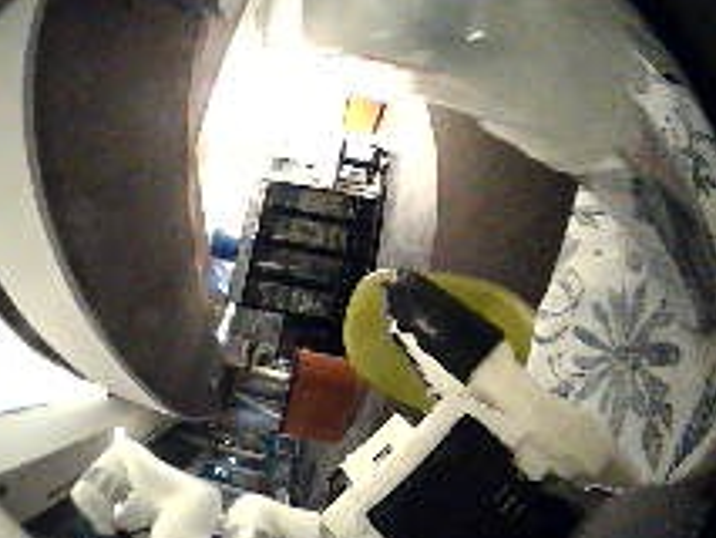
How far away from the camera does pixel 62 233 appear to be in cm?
80.2

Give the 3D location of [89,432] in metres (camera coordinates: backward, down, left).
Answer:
(-1.801, 2.260, 3.732)

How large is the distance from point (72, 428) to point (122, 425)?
3.461ft

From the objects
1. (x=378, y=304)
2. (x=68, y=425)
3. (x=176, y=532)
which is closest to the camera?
(x=176, y=532)

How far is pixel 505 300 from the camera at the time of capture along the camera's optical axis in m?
0.662

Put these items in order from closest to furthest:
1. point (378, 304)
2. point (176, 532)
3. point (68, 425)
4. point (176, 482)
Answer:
point (176, 532) < point (176, 482) < point (378, 304) < point (68, 425)

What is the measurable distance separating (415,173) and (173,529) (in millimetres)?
2942

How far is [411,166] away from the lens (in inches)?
109.25

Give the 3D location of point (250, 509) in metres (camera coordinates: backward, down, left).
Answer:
(-0.279, 0.396, 0.153)

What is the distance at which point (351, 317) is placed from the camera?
81.6 cm

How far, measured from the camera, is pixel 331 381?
2.503 meters

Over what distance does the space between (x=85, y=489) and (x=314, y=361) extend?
238.4 cm

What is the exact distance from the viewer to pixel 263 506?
11.62 inches

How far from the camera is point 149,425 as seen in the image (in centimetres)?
319.1

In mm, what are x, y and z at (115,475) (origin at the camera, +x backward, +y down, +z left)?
(-209, 349, 394)

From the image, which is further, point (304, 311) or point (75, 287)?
point (304, 311)

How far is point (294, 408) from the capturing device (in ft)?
8.164

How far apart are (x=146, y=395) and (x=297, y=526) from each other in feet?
9.044

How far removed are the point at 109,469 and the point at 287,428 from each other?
2.819 meters

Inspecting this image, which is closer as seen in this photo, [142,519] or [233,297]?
[142,519]

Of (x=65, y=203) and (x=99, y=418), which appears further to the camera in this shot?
(x=99, y=418)

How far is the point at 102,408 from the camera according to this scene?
2270mm

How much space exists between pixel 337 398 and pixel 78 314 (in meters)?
2.539
